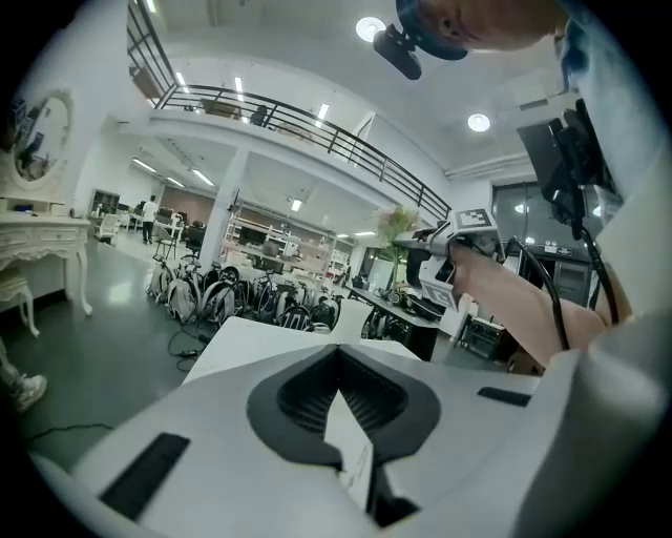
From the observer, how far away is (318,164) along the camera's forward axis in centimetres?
249.0

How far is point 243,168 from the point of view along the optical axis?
6.952 ft

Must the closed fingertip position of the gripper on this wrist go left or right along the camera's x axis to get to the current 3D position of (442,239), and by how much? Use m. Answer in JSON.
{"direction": "right", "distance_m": 0.151}

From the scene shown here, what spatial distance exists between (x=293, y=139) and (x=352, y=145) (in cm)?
127.6

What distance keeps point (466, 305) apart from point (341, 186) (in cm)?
375.9

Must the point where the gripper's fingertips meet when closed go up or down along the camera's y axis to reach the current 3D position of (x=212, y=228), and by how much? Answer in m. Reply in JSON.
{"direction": "up", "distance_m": 0.688}

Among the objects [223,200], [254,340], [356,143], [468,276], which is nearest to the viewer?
[468,276]

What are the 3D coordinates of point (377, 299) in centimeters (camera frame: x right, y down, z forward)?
(48.6, 35.3, 177.5)

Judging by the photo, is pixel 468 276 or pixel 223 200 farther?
pixel 223 200

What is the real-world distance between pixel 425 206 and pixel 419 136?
1961mm

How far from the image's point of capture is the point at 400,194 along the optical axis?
305.5 cm

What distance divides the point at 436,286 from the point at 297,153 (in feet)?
9.952

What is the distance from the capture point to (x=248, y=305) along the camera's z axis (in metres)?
1.849

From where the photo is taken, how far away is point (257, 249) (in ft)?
8.780

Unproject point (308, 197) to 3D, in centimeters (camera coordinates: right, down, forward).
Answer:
(-71.1, -190.8, 393.2)

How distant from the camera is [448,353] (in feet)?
8.093

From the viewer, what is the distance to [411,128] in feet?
10.128

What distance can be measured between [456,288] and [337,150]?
361.6 cm

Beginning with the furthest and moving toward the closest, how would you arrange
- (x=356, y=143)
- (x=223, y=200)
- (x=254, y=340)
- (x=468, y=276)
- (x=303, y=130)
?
(x=356, y=143), (x=303, y=130), (x=223, y=200), (x=254, y=340), (x=468, y=276)

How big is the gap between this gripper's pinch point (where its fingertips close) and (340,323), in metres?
0.180

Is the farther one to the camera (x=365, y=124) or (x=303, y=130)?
(x=365, y=124)

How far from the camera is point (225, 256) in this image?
2792 mm

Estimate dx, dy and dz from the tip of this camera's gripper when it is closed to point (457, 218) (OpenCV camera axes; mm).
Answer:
(182, -133, 95)

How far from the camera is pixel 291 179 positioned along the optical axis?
3043mm

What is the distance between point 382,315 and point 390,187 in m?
2.499

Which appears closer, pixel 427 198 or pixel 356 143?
pixel 356 143

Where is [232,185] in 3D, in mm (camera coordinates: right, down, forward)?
(-1615, -1325, 2076)
